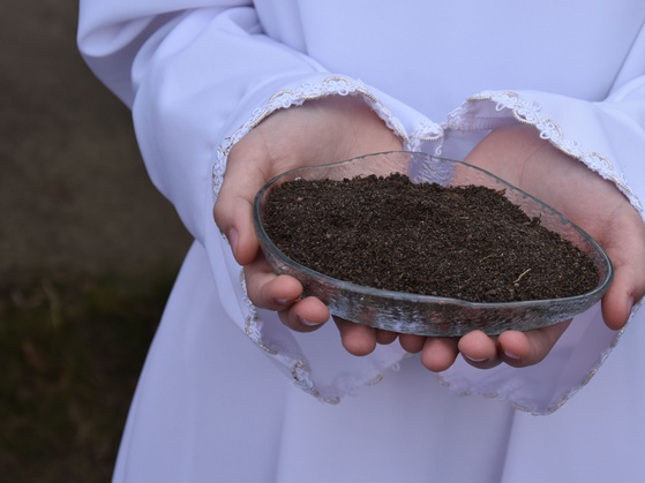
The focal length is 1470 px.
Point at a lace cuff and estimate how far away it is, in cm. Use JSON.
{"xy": [264, 326], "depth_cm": 80.7}
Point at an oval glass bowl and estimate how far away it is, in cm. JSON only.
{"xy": [415, 303], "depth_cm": 72.2}
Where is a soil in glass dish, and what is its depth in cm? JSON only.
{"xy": [424, 240], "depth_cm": 79.5}
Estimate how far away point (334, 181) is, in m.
0.830
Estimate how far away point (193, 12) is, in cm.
93.1
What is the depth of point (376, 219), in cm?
80.8
